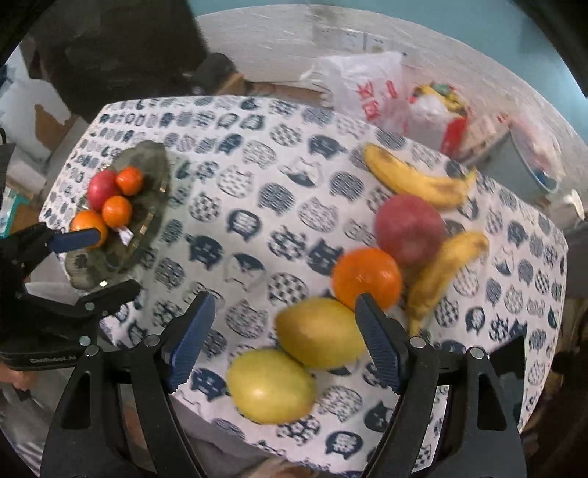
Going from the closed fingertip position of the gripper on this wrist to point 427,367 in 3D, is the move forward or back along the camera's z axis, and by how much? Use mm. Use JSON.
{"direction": "back", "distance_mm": 71}

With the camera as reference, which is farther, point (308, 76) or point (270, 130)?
point (308, 76)

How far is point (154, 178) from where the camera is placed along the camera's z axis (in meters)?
0.315

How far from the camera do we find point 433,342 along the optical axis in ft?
0.626

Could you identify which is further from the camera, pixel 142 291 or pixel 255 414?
pixel 142 291

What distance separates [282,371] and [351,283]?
91 millimetres

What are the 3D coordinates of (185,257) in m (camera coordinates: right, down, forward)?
(-0.110, 0.021, 0.236)

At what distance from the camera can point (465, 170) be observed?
213mm

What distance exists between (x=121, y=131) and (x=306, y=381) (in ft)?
1.933

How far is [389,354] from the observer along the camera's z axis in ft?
0.239

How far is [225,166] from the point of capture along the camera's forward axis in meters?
0.262

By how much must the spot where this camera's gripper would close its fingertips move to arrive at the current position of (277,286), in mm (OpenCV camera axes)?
(-8, 13, 102)

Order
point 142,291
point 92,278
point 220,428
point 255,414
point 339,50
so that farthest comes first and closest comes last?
point 339,50
point 92,278
point 142,291
point 220,428
point 255,414

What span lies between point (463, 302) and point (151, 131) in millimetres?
574

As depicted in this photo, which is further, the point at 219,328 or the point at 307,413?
the point at 219,328

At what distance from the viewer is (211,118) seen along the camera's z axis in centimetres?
31.1

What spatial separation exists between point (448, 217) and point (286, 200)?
200mm

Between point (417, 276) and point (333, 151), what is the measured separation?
0.175 meters

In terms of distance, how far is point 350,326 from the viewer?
0.167 meters

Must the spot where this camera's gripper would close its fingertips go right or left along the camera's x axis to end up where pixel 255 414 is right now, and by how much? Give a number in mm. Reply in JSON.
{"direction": "left", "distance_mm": 23}

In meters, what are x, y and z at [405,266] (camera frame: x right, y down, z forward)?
(0.115, 0.027, 0.192)

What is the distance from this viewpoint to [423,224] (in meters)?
0.171

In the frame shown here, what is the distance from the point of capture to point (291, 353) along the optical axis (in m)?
0.167

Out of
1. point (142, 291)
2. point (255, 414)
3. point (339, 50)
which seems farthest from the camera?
point (339, 50)

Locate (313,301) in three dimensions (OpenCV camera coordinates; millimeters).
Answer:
(25, 53, 186)

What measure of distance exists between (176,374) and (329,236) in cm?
20.3

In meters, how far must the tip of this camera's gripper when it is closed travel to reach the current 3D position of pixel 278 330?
0.059
